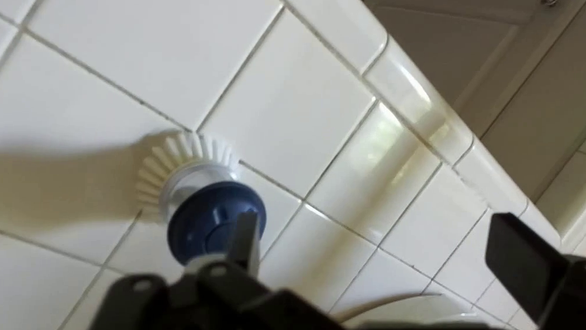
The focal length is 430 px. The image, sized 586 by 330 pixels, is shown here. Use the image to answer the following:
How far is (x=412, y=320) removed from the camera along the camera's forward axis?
419 mm

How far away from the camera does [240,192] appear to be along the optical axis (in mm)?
241

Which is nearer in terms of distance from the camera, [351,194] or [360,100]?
[360,100]

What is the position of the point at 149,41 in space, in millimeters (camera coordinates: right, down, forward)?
(-85, -73, 257)

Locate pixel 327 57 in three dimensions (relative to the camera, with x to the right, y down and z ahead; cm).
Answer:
(2.5, -7.8, 31.3)

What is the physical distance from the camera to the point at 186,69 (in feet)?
0.895

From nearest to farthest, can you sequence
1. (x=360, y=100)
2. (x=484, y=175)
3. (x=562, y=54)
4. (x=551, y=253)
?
1. (x=551, y=253)
2. (x=360, y=100)
3. (x=484, y=175)
4. (x=562, y=54)

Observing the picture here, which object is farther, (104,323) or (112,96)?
(112,96)

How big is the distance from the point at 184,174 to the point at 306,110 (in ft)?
0.360

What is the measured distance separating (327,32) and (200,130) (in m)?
0.113

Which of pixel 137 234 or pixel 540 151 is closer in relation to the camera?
pixel 137 234

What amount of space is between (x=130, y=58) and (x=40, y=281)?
0.159m

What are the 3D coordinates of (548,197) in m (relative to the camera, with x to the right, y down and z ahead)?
(0.373, 0.048, 0.624)

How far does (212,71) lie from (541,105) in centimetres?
64.1

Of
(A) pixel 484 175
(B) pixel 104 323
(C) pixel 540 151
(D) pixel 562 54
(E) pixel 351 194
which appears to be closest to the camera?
(B) pixel 104 323

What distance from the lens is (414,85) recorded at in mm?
360

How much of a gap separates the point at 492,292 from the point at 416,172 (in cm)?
26.4

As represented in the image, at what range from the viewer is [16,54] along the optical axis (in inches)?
9.07

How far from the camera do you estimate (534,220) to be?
53.2 cm

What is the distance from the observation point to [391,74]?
34.5cm

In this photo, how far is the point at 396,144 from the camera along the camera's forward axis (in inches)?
14.80

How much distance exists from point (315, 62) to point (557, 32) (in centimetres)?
65.9

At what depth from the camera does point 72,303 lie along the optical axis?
297 mm
